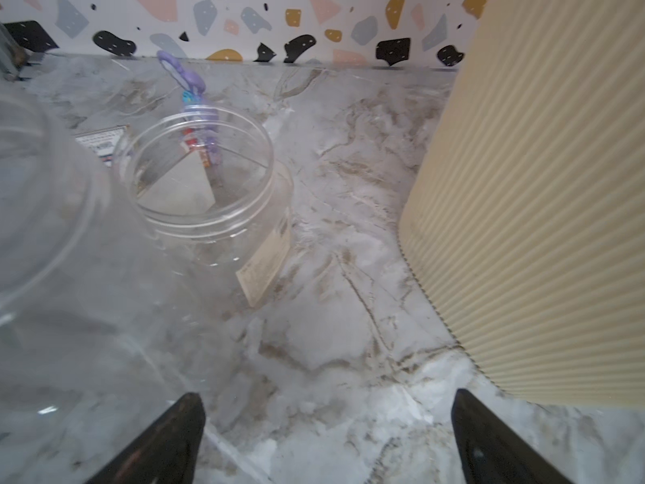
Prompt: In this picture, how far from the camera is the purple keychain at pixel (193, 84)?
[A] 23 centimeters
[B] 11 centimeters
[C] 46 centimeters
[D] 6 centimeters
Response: A

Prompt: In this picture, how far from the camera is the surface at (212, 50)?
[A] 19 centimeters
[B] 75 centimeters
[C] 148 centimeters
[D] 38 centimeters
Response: D

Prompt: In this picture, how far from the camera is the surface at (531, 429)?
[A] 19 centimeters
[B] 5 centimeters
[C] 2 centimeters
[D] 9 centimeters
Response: A

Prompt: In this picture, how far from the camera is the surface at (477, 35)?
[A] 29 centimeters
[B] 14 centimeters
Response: B

